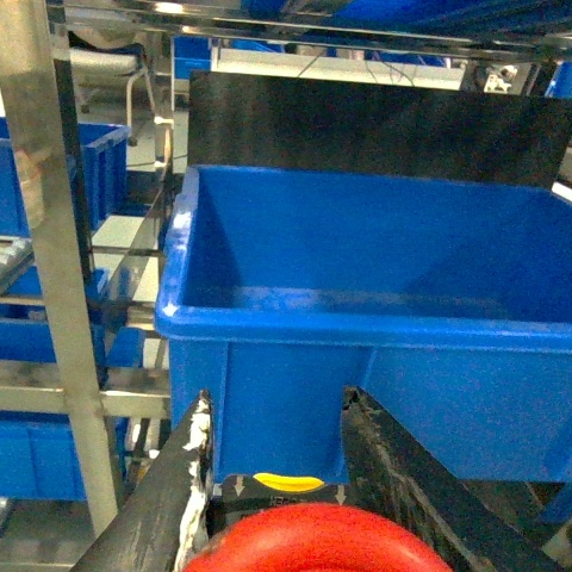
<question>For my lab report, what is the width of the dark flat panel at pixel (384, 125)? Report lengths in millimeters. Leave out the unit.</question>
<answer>101</answer>
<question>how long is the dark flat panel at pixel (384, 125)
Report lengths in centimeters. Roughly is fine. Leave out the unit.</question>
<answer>47</answer>
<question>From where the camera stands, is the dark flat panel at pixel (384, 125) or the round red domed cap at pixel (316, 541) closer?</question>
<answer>round red domed cap</answer>
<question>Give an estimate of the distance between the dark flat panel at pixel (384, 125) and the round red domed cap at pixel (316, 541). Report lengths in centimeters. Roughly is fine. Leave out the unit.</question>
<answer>58</answer>
